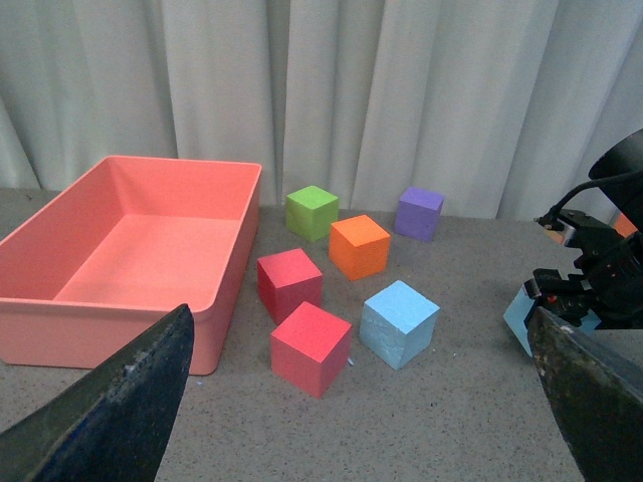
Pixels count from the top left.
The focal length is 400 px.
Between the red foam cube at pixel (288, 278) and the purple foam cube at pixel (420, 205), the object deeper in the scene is the purple foam cube.
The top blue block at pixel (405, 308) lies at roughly 42.7 cm from the camera.
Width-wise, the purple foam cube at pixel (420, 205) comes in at 6.6 cm.
